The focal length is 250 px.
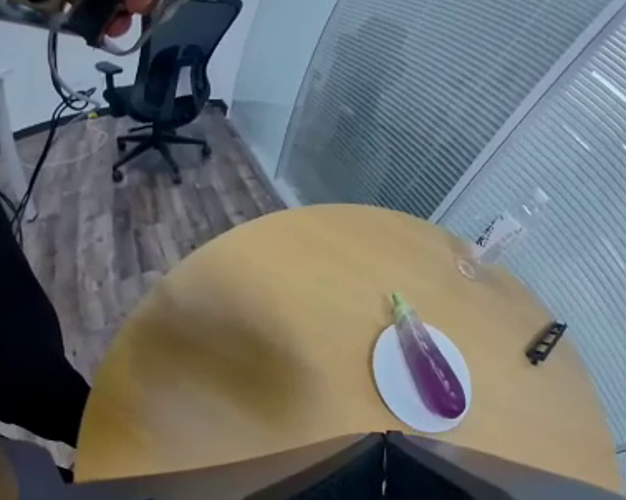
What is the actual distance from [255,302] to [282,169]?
4.909 ft

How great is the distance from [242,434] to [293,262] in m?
0.224

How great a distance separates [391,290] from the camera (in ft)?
1.216

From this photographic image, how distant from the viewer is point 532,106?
0.498 metres

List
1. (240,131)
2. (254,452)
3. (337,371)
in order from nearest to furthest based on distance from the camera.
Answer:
(254,452), (337,371), (240,131)

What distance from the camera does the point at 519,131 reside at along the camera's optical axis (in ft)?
1.797

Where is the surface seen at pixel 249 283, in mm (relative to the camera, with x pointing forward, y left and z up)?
(316, 79, -39)

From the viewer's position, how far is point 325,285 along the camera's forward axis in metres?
0.343

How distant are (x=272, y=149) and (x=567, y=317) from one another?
181.7 centimetres

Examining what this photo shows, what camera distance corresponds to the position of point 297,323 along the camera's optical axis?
11.45 inches

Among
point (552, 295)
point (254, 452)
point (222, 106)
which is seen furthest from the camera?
point (222, 106)

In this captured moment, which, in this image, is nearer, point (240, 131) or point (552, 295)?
point (552, 295)

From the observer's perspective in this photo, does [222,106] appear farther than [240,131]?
Yes

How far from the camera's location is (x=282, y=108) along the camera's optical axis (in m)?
1.566

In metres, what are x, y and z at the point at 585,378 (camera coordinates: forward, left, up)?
(0.339, -0.694, -0.302)

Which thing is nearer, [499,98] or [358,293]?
[358,293]

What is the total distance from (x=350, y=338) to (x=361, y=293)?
79 millimetres

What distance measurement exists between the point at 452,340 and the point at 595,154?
2.057ft

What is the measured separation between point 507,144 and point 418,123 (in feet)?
1.102

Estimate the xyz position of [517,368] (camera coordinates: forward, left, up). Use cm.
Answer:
(31.4, -36.2, -20.2)

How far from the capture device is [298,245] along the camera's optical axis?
0.385 metres

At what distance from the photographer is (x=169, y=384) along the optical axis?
212 millimetres

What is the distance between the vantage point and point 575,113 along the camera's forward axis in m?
0.408
